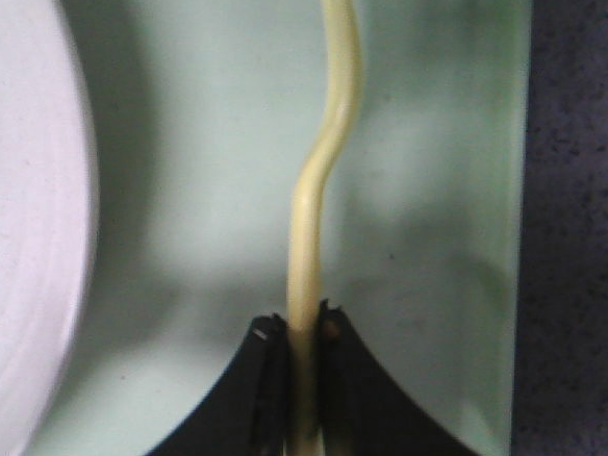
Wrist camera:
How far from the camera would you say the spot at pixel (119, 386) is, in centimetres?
About 14.4 centimetres.
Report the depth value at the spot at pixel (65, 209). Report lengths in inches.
About 4.8 inches.
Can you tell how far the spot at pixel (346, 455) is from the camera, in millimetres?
About 76 millimetres.
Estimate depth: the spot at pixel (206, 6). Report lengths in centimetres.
About 13.0 centimetres.
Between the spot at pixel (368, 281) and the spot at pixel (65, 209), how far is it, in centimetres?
About 7.7 centimetres.
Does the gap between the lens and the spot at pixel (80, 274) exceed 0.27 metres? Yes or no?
No.
